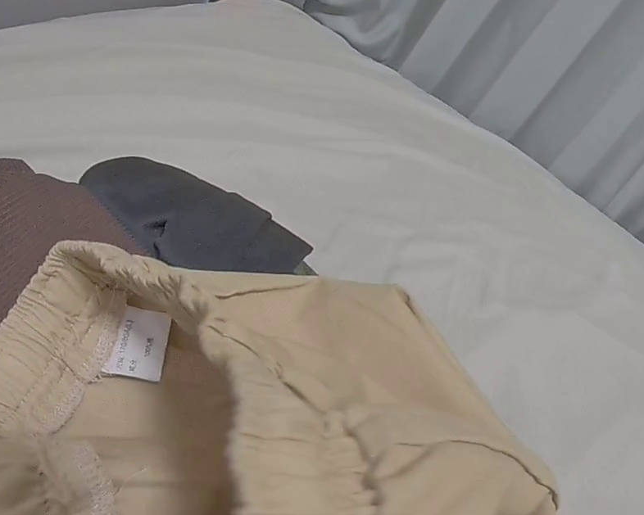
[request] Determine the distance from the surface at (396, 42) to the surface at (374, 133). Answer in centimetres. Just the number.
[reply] 55.2
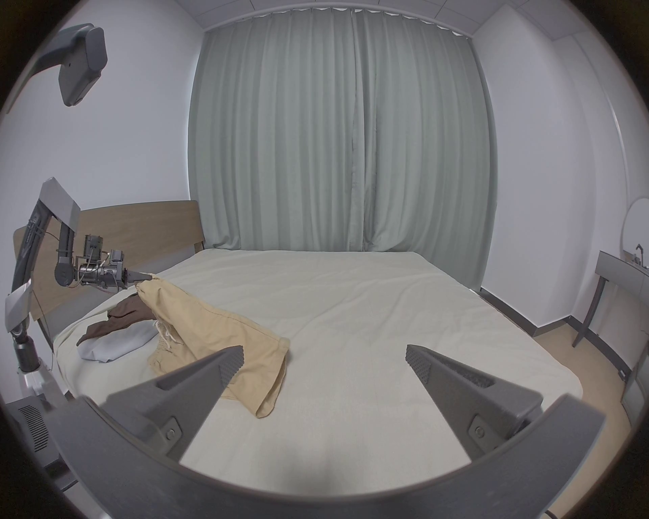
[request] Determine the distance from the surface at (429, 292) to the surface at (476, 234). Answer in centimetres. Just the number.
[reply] 108.1
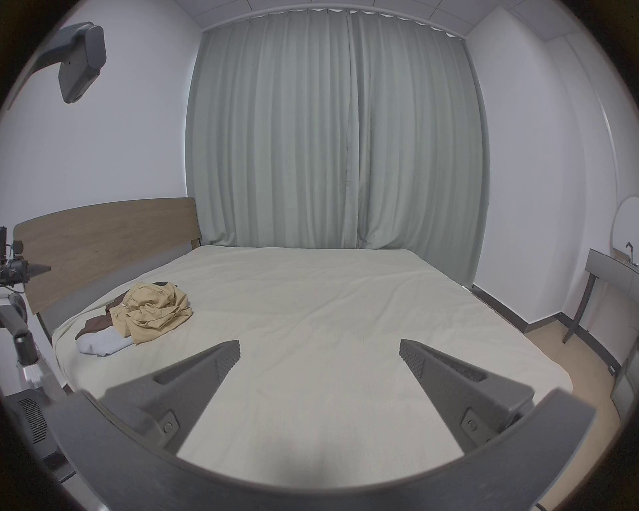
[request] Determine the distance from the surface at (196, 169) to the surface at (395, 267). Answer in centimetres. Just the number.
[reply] 180.8
